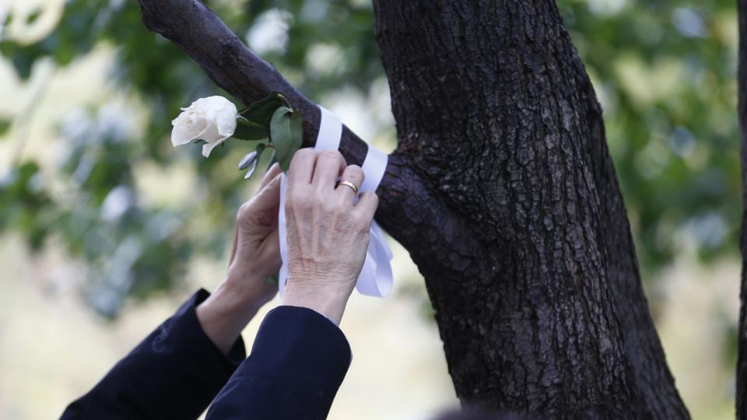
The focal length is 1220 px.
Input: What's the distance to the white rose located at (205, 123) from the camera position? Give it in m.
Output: 1.20 m
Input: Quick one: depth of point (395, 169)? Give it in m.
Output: 1.31 m
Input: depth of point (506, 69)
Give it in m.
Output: 1.29 m
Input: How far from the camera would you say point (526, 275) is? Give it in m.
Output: 1.32 m
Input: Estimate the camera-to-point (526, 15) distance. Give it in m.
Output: 1.29 m
